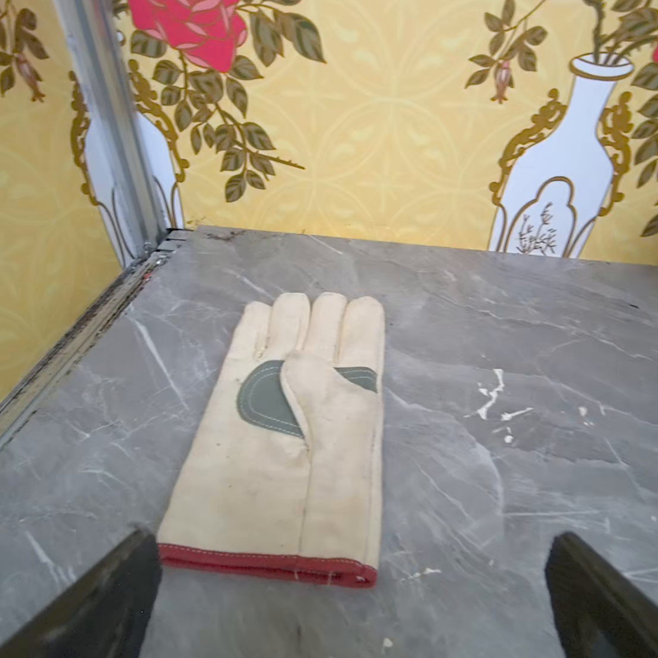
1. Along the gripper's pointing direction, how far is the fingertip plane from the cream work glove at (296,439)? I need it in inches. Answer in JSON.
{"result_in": 6.2}
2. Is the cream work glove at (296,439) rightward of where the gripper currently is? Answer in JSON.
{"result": false}
